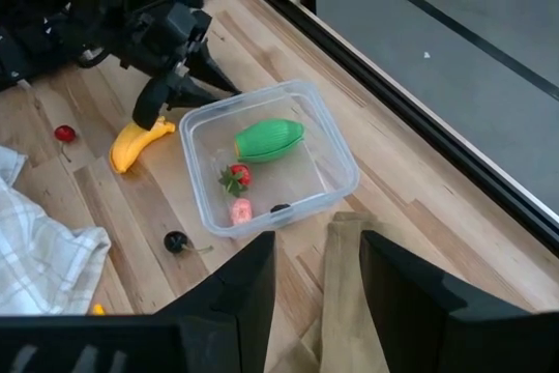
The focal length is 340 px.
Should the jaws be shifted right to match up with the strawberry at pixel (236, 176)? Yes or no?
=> No
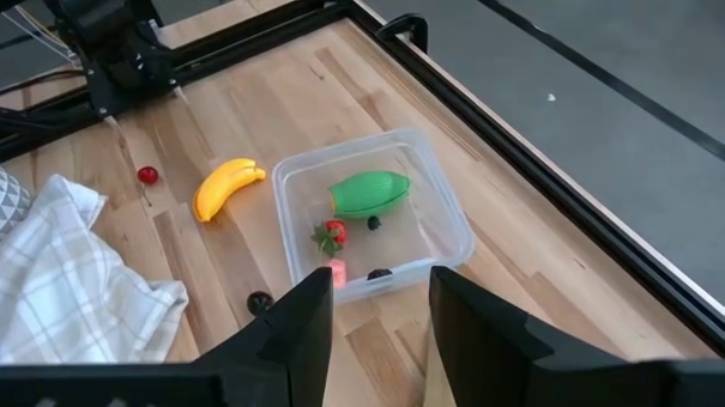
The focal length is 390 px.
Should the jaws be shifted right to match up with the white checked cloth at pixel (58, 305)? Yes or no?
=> No
